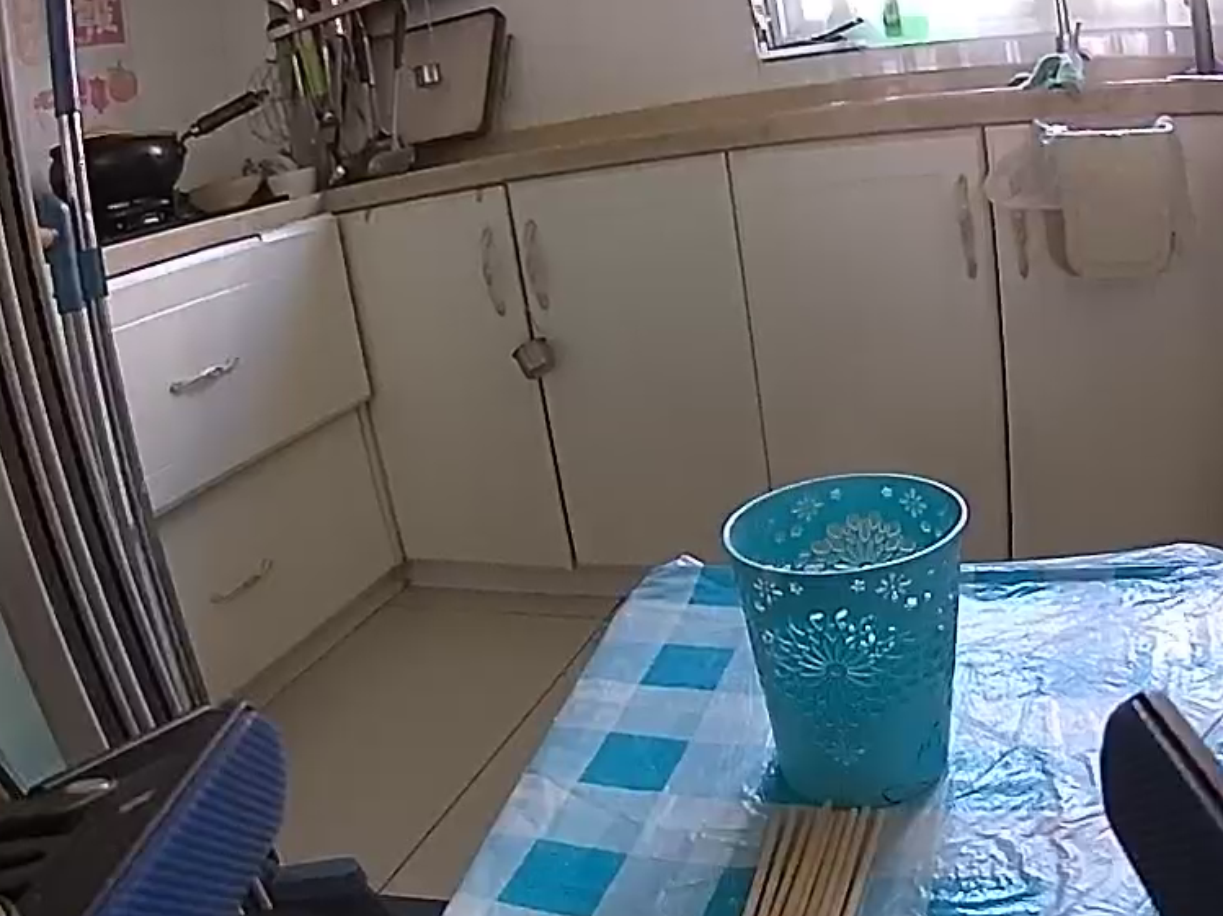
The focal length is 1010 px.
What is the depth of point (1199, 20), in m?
1.469
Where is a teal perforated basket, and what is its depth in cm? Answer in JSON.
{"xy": [853, 725], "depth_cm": 51.1}
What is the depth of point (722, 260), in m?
1.469
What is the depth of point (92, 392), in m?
0.663
